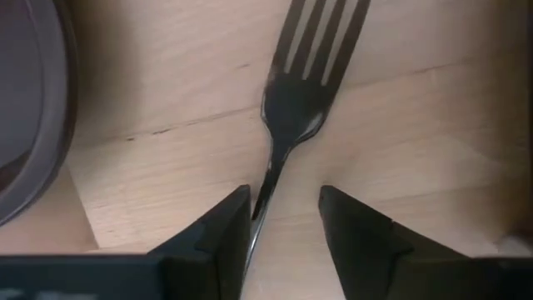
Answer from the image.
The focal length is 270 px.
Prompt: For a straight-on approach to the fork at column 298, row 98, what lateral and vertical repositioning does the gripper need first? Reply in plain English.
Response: In the wrist camera view, aligning the jaws with the fork at column 298, row 98 takes a move of 0.0 cm to the right and 4.0 cm up.

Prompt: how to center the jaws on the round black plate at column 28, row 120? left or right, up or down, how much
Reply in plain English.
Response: In its own frame, the gripper should go toward the round black plate at column 28, row 120 by 10.2 cm to the left and 3.0 cm up.

